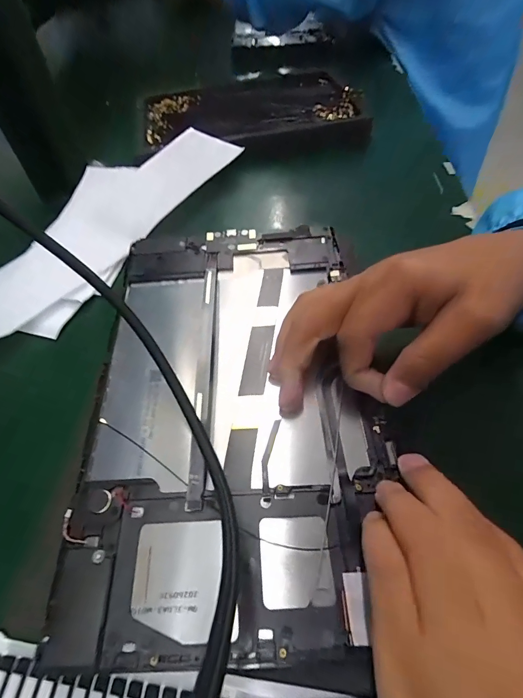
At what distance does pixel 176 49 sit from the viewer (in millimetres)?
708

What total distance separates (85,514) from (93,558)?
1.8 cm

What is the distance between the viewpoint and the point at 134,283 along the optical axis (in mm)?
239

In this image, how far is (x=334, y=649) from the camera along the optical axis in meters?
0.130

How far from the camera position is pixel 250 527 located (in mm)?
155

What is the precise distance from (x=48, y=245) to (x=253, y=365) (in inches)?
4.55

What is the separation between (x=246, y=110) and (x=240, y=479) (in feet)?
1.336

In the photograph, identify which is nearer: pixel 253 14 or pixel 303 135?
pixel 303 135

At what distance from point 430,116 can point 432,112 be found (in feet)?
0.046

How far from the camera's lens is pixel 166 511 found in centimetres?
15.9

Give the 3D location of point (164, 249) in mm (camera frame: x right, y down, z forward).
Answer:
(-70, -71, 255)

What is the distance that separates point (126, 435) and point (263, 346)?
8.8 centimetres

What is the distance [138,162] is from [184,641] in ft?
1.270

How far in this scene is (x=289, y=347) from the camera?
0.576 feet

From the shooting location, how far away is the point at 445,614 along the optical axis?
10.6cm

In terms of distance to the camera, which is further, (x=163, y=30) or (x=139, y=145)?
(x=163, y=30)

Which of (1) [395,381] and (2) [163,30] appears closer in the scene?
(1) [395,381]

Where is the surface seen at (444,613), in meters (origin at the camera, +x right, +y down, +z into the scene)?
(0.052, 0.076, 0.107)

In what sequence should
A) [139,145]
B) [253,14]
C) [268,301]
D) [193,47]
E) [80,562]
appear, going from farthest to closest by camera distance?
1. [193,47]
2. [253,14]
3. [139,145]
4. [268,301]
5. [80,562]

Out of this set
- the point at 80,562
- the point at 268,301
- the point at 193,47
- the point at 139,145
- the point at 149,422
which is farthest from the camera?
the point at 193,47

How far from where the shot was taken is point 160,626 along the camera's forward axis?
13.6cm

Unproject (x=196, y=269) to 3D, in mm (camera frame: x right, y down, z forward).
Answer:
(-45, -54, 242)

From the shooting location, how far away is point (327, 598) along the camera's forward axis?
0.459ft
